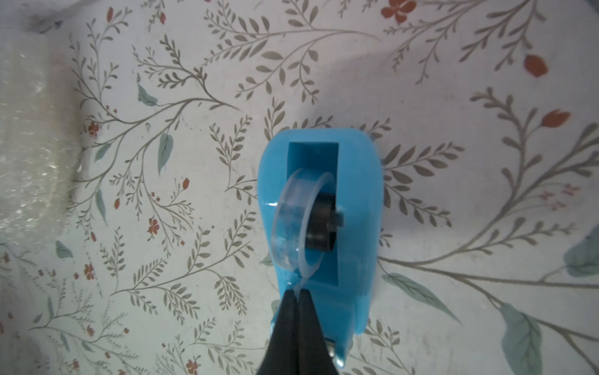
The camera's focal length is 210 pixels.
Estimate depth: point (357, 48). Give it in inches. Answer in JSON.
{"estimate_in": 4.6}
Estimate depth: point (320, 107). Give it in inches. Answer in JSON.
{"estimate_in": 4.9}
Estimate depth: point (289, 122). Give it in inches. Answer in JSON.
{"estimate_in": 5.2}
Estimate depth: point (89, 85). Give it in inches. Answer in JSON.
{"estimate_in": 7.6}
Estimate depth: point (56, 311). Give it in inches. Answer in JSON.
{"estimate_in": 9.4}
